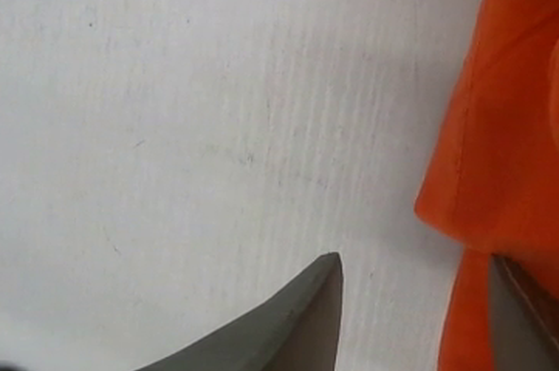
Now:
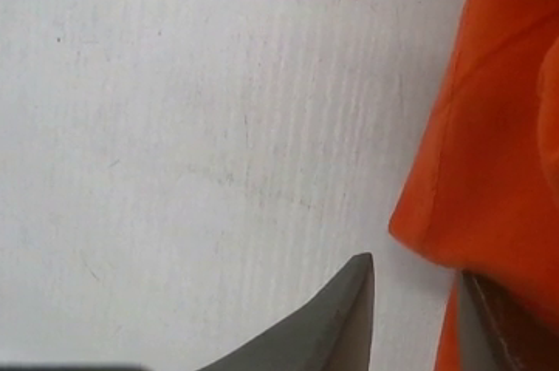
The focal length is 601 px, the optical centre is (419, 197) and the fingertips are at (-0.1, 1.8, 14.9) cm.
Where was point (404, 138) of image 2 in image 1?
[419, 123]
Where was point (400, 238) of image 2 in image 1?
[424, 217]
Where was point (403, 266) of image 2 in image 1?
[425, 244]
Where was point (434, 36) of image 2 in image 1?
[450, 28]
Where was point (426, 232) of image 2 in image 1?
[452, 211]
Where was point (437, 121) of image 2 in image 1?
[458, 107]
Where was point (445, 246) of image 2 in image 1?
[469, 224]
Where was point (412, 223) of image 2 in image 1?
[437, 202]
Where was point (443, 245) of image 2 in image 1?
[468, 223]
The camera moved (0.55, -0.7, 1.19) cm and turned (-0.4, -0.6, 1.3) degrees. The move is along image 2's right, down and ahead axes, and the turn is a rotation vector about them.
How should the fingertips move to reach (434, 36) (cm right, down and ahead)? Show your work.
In image 1: (450, 28)
Lens distortion: small
With the camera's turn undone = (450, 28) rotated by (0.4, 0.6, -1.3) degrees = (452, 23)
Parallax in x = 452 - 434 = 18 px
Pixels from centre = 452 - 419 = 33 px
Depth = (focal length * move right - pixels from centre * move ahead) / parallax = (601 * 0.55 - 33 * 1.19) / 18 = (330.55 - 39.27) / 18 = 291.28 / 18 = 16.2 cm
Right of the camera = (x - centre x) * depth / focal length = (434 - 419) * 16.2 / 601 = 0.4 cm
Down from the camera = (y - centre y) * depth / focal length = (36 - 197) * 16.2 / 601 = -4.3 cm
Offset = (right, down, depth) - fingertips = (0.4, -4.3, 16.2) - (-0.1, 1.8, 14.9) = (0.5, -6.1, 1.3) cm
If I closed now, would that point be between the fingertips? no
